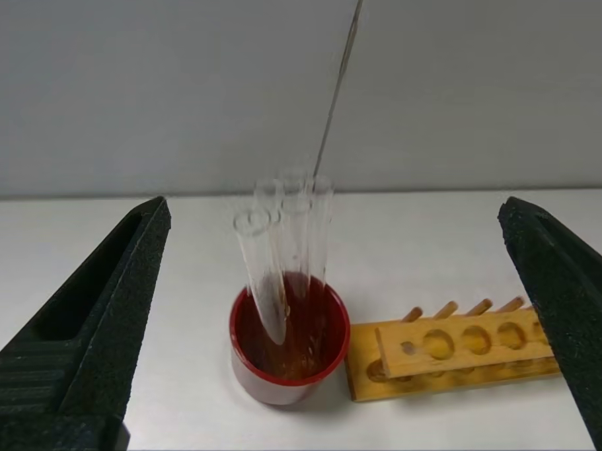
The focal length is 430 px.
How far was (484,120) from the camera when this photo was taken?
1.360 feet

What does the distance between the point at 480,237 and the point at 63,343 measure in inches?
18.49

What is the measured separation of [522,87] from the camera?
0.383 metres

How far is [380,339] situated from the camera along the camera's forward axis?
0.979ft

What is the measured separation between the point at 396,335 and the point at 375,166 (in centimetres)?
21.1

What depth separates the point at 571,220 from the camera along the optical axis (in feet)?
1.672

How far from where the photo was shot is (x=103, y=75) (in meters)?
0.323

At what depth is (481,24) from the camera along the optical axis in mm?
325

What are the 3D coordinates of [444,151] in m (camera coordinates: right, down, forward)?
(0.152, -0.078, 0.449)

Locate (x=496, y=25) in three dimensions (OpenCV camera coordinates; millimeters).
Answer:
(152, -156, 328)

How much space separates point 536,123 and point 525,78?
71mm

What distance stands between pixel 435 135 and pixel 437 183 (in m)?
0.089

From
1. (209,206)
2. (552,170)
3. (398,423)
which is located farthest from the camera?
(552,170)

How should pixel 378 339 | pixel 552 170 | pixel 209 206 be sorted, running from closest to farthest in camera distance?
pixel 378 339 → pixel 209 206 → pixel 552 170

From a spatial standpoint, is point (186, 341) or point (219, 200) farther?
point (219, 200)

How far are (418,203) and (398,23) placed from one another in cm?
22.6

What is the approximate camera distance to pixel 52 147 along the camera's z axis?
0.378m

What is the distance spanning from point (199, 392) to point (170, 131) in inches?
8.86

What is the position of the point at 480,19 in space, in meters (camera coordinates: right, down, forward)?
(0.137, -0.157, 0.322)

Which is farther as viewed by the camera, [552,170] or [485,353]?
[552,170]

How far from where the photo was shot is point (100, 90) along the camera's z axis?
1.093ft

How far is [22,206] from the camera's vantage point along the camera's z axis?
42.8cm

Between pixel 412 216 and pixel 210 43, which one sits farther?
pixel 412 216
